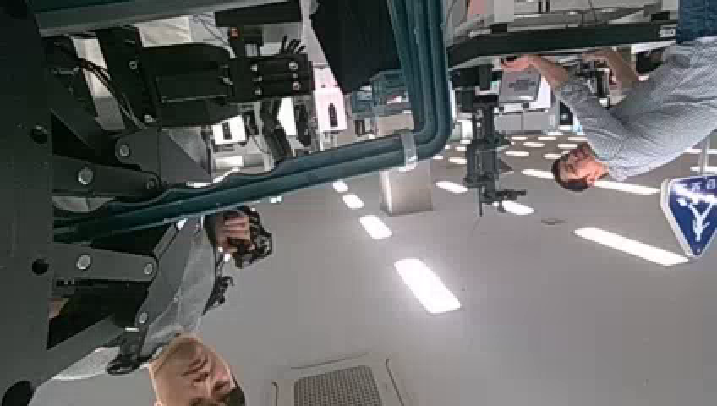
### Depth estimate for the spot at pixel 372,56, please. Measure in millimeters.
About 2453 mm.

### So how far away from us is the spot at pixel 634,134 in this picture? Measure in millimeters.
Around 1456 mm.

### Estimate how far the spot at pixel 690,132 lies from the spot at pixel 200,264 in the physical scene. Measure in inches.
roughly 69.9 in

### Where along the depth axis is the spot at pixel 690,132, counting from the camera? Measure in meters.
It's about 1.380 m away.

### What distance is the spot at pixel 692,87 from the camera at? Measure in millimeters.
Its depth is about 1318 mm.

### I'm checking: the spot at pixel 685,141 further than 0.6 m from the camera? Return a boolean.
true

